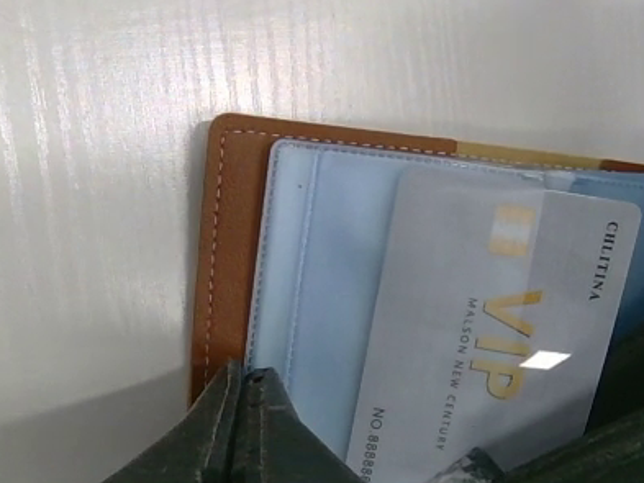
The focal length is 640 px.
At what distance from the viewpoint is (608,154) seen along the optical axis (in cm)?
20.8

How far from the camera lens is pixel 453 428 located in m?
0.148

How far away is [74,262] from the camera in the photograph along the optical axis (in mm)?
133

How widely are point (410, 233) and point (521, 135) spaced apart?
67 millimetres

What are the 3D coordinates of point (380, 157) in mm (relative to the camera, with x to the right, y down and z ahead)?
(13, -18, 143)

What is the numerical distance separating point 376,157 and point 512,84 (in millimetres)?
66

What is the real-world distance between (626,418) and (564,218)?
0.143 feet

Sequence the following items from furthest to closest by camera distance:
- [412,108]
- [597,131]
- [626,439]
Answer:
[597,131]
[412,108]
[626,439]

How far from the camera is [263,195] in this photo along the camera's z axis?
0.467 feet

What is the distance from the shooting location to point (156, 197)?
141 millimetres

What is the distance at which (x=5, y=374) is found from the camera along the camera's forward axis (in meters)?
0.127

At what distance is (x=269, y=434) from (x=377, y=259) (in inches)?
2.27

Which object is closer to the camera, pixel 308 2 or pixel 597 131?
pixel 308 2

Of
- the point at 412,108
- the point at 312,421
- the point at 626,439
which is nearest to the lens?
the point at 626,439

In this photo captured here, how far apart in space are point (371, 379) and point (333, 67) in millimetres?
75

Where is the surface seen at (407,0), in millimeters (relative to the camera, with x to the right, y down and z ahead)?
(21, -60, 170)

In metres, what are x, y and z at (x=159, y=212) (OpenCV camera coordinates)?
(-0.036, -0.006, 0.142)

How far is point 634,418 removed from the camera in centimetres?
13.0

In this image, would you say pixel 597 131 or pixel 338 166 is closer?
pixel 338 166

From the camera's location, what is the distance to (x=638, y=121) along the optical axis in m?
0.214

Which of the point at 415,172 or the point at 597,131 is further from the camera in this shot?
the point at 597,131

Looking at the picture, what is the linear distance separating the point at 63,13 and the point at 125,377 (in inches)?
3.04

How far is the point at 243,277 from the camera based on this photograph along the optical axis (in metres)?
0.144
